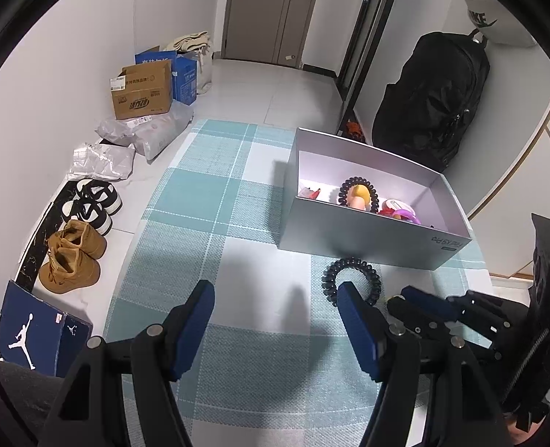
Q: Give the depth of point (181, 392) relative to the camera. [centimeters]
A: Maybe 10.6 cm.
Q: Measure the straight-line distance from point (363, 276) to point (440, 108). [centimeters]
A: I get 44.4 cm.
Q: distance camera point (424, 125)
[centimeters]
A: Point (424, 125) sits about 39.9 cm away.
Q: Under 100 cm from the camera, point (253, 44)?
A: No.
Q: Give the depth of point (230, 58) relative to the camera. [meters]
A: Looks like 1.919 m.
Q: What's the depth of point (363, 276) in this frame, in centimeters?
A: Roughly 18.6 cm from the viewpoint.
